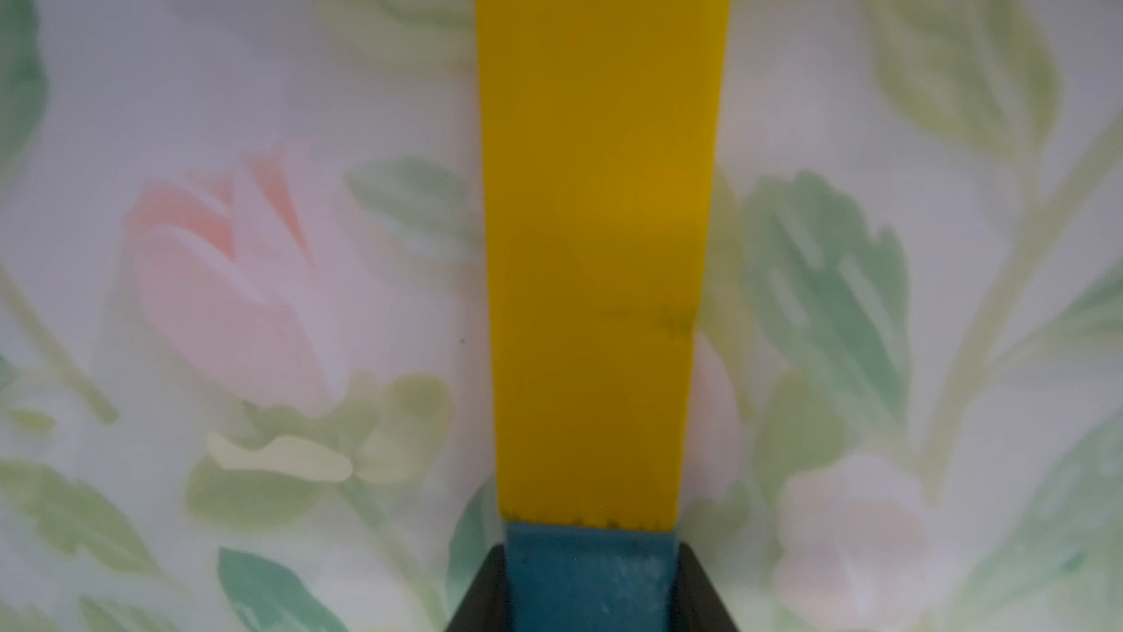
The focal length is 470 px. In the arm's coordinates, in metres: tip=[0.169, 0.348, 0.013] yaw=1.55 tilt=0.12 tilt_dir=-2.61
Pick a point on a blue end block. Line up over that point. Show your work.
Blue end block: at (587, 588)
Where the gripper would land: (594, 551)
Offset right in the picture ≈ 0.000 m
Offset up in the picture ≈ 0.008 m, ignoring height (the point only appears below the landing spot because of the viewpoint)
Picture right, in the arm's axes = (cos(yaw), sin(yaw)) = (cos(1.55), sin(1.55)) = (0.021, 1.000)
Picture up, in the arm's axes = (-sin(yaw), cos(yaw)) = (-1.000, 0.021)
Move = offset right × picture right + offset up × picture up = 0.000 × (0.021, 1.000) + 0.008 × (-1.000, 0.021) = (-0.008, 0.000) m
New position = tip + move = (0.169, 0.348) + (-0.008, 0.000) = (0.161, 0.348) m
Distance to move = √((-0.008)² + 0.000²) = 0.008 m
Lined up to begin with (within 0.02 m)? 0.008 < 0.02, so yes
